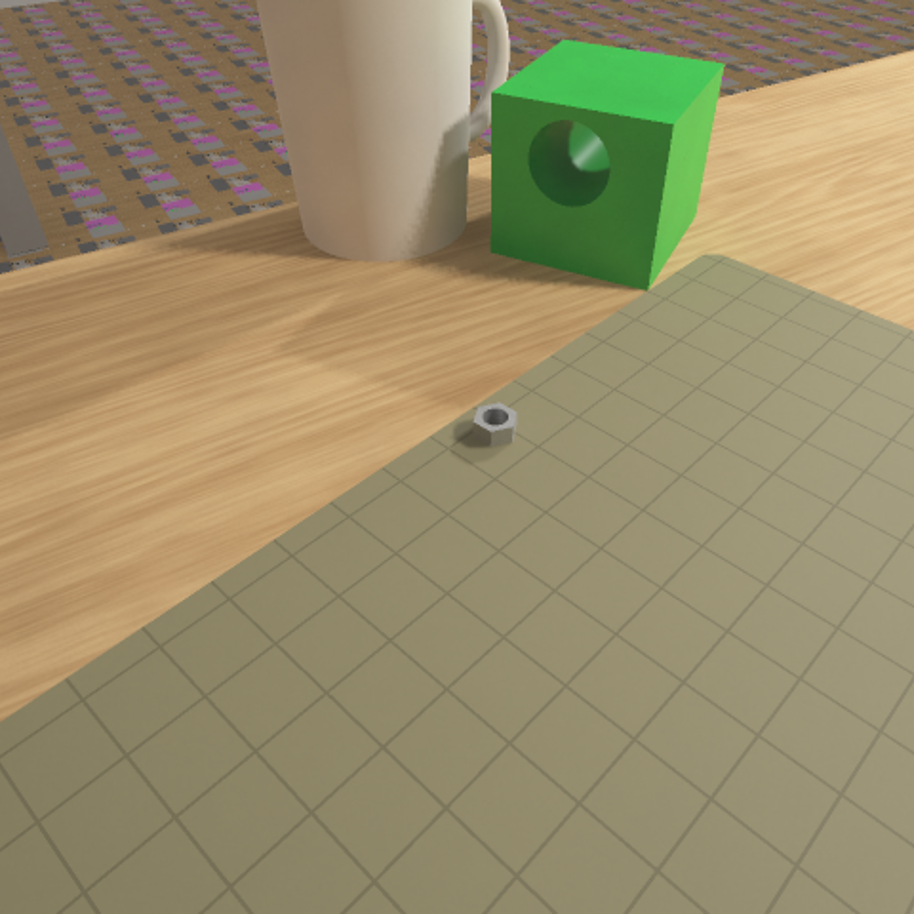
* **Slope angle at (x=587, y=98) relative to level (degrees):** 1
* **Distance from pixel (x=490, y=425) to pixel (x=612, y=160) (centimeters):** 12.0
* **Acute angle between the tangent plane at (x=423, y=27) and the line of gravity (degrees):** 2
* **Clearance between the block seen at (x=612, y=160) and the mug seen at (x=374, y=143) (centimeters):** 1.6
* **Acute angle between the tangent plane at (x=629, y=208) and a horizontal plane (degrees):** 90
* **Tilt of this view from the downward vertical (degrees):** 47
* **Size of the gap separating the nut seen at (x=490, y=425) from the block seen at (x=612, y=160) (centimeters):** 10.0
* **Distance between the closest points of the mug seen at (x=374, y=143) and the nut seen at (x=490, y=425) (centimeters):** 11.2
